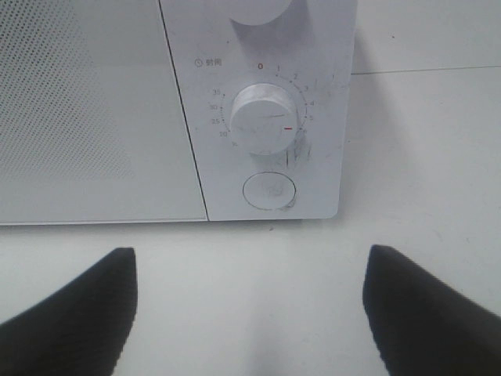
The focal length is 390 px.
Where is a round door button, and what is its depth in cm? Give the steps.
Location: (270, 190)
Endpoints: (243, 191), (295, 191)
Span in the image = 295 - 243 = 52 px
True span ~ 3.5 cm
Distance from the camera = focal length * true span / span in the image = 390 * 3.5 / 52 = 26.2 cm
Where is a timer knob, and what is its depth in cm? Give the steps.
Location: (262, 117)
Endpoints: (264, 83), (264, 155)
Span in the image = 155 - 83 = 72 px
True span ~ 4.0 cm
Distance from the camera = focal length * true span / span in the image = 390 * 4.0 / 72 = 21.7 cm
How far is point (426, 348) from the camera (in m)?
0.086
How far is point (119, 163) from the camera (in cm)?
25.4
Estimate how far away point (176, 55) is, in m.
0.203
